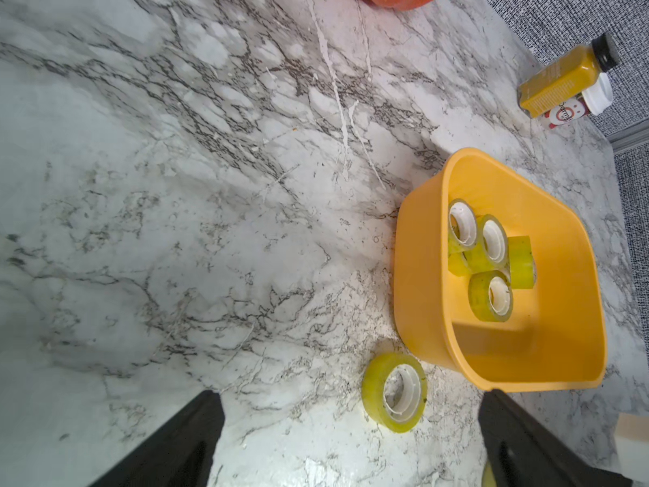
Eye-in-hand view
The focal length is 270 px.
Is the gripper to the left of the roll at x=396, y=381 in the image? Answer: Yes
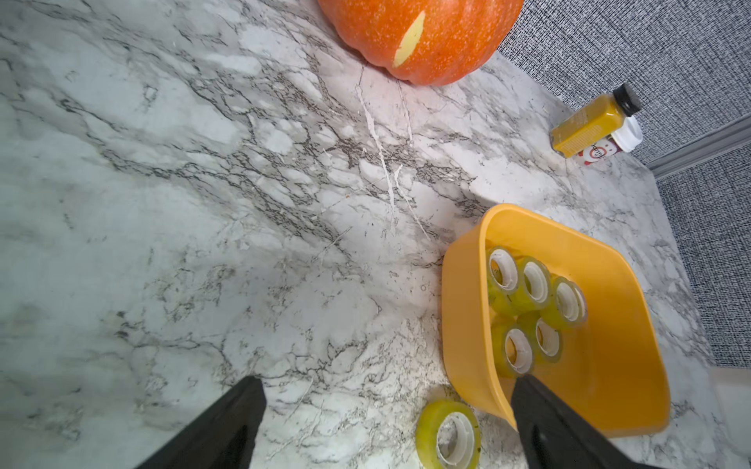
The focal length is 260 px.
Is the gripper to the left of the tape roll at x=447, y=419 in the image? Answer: Yes
